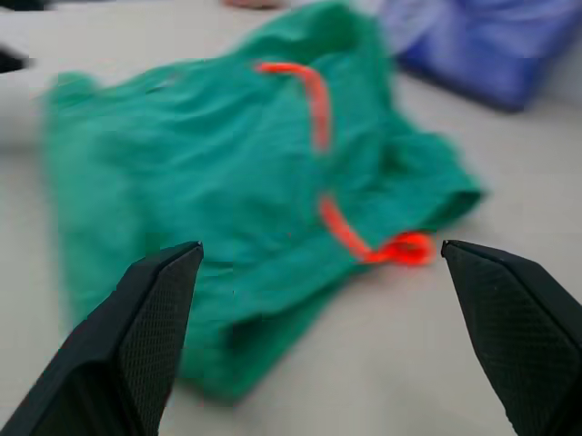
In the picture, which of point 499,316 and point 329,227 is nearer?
point 499,316

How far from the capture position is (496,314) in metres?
0.077

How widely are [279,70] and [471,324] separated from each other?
0.763 ft

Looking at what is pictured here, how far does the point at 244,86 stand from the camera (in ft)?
0.865

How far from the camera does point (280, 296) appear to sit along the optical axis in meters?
0.164

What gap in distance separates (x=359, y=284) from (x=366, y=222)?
1.63 inches

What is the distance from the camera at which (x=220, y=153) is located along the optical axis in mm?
220

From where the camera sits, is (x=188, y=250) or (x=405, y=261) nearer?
(x=188, y=250)

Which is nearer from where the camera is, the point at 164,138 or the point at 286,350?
the point at 286,350

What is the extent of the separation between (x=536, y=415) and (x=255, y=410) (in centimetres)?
9.4

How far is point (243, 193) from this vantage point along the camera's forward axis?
0.192 meters

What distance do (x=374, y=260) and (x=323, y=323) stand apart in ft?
0.163

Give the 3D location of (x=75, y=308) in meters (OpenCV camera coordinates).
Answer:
(-0.088, 0.038, 0.150)

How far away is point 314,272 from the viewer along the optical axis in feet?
0.585

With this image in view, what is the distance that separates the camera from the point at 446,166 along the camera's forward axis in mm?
250

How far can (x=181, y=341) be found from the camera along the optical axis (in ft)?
0.281

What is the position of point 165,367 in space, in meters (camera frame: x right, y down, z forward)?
(-0.025, 0.031, 0.073)
